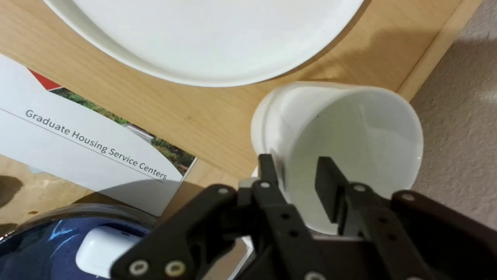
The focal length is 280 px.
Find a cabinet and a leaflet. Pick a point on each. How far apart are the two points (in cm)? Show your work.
Cabinet: at (205, 120), depth ~ 24.1 cm
Leaflet: at (97, 143), depth ~ 25.5 cm
Offset in the image plane ~ 10.1 cm
Depth offset = 25.5 - 24.1 = 1.4 cm
Straight-line distance = sqrt(offset in the image plane**2 + depth offset**2) = sqrt(10.1**2 + 1.4**2) = 10.2 cm
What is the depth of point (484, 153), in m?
0.307
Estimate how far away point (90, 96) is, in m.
0.214
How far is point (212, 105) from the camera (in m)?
0.238
